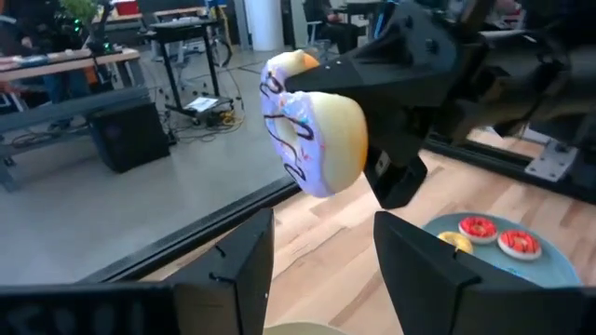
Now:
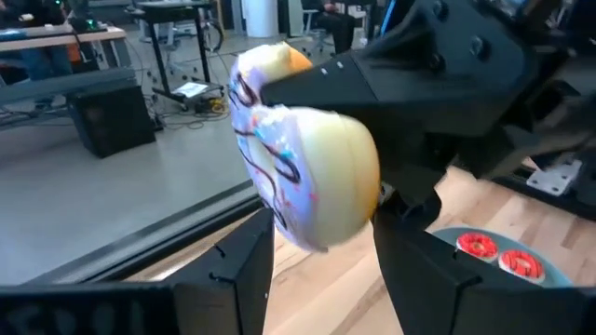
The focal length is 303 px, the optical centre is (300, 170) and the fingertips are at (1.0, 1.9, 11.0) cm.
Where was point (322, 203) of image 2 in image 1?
[328, 151]
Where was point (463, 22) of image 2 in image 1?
[421, 29]
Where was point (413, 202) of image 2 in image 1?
[400, 161]
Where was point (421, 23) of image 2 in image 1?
[396, 31]
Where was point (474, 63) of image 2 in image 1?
[429, 56]
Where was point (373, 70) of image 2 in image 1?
[362, 64]
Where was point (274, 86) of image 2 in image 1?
[293, 78]
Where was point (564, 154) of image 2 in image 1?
[518, 124]
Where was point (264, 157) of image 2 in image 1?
[287, 132]
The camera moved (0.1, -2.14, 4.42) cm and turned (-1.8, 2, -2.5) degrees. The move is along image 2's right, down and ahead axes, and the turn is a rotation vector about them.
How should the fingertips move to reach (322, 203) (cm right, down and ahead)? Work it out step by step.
Same point in image 1: (328, 151)
Lens distortion: small
Without the rotation = (328, 151) rotated by (1.8, -2, 2.5) degrees = (318, 142)
Disparity in y = 142 − 203 = -61 px
Pixels from centre = 142 − 170 = -28 px
Depth = (focal length × move down − pixels from centre × move ahead) ÷ disparity = (303 × (-2.14) − (-28) × 4.42) ÷ (-61) = (-648.42 − (-123.76)) ÷ (-61) = -524.66 ÷ (-61) = 8.6 cm
Right of the camera = (x − centre x) × depth ÷ focal length = (322 − 300) × 8.6 ÷ 303 = 0.6 cm
Down from the camera = (y − centre y) × depth ÷ focal length = (203 − 170) × 8.6 ÷ 303 = 0.9 cm
Offset = (right, down, depth) − fingertips = (0.6, 0.9, 8.6) − (1.0, 1.9, 11.0) = (-0.4, -1.0, -2.4) cm
Between the fingers? maybe
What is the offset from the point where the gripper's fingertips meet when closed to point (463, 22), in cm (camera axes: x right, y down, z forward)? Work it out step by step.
Same point in image 1: (421, 29)
Lens distortion: small
Without the rotation = (421, 29) rotated by (1.8, -2, 2.5) degrees = (417, 25)
Disparity in x = 417 − 463 = -46 px
Pixels from centre = 417 − 300 = 117 px
Depth = (focal length × move right − pixels from centre × move ahead) ÷ disparity = (303 × 0.1 − 117 × 4.42) ÷ (-46) = (30.3 − 517.14) ÷ (-46) = -486.84 ÷ (-46) = 10.6 cm
Right of the camera = (x − centre x) × depth ÷ focal length = (463 − 300) × 10.6 ÷ 303 = 5.7 cm
Down from the camera = (y − centre y) × depth ÷ focal length = (22 − 170) × 10.6 ÷ 303 = -5.2 cm
Offset = (right, down, depth) − fingertips = (5.7, -5.2, 10.6) − (1.0, 1.9, 11.0) = (4.7, -7.1, -0.4) cm
Between the fingers? no
